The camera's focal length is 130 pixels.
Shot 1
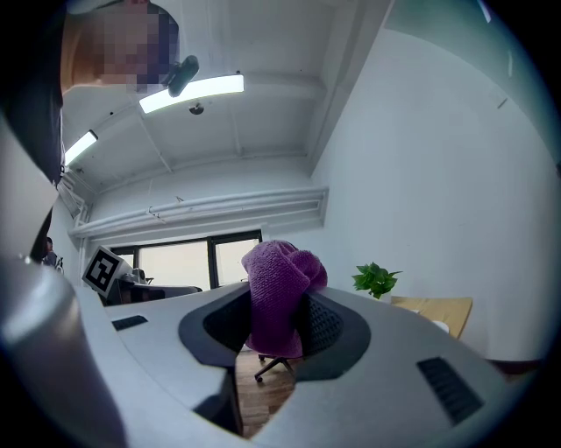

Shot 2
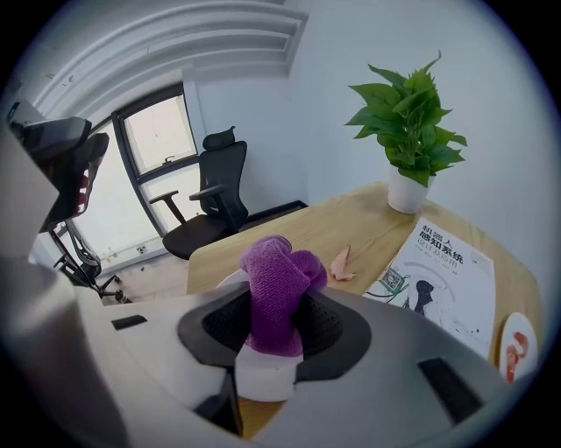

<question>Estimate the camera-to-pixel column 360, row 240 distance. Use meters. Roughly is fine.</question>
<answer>0.2 metres.</answer>
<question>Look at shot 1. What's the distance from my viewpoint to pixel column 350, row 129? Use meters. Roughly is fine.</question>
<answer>1.2 metres.</answer>
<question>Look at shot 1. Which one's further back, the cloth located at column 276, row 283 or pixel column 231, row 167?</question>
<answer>Pixel column 231, row 167.</answer>
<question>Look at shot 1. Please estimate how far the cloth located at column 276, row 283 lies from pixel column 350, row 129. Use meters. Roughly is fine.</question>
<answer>1.7 metres.</answer>
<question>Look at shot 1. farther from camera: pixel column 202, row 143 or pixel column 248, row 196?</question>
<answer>Pixel column 202, row 143.</answer>
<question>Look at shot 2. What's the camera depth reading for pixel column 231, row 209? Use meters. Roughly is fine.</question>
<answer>1.0 metres.</answer>
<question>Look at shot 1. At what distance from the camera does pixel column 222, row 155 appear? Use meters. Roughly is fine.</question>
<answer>2.4 metres.</answer>
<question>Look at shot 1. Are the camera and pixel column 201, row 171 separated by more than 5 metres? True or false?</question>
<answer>False.</answer>
